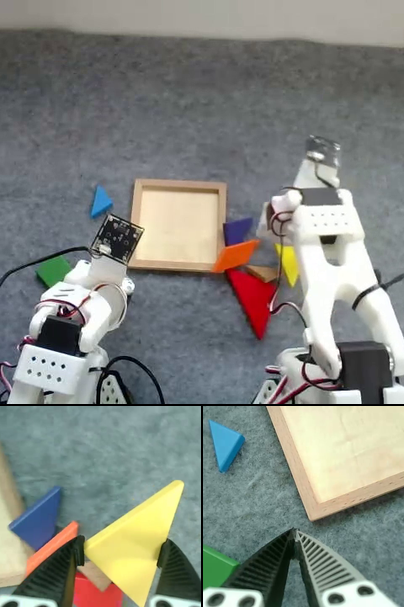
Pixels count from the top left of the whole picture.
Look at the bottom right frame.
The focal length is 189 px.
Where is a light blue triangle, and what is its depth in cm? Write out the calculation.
Location: (224, 442)
Edges: (214, 446), (244, 440)
Size in the image = √((244 - 214)² + (446 - 440)²) = 31 px
Physical size ≈ 2.4 cm
Depth = focal length × physical size / size in the image = 189 × 2.4 / 31 = 14.6 cm
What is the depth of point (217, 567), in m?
0.13
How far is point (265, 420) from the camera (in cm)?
15.7
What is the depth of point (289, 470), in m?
0.15
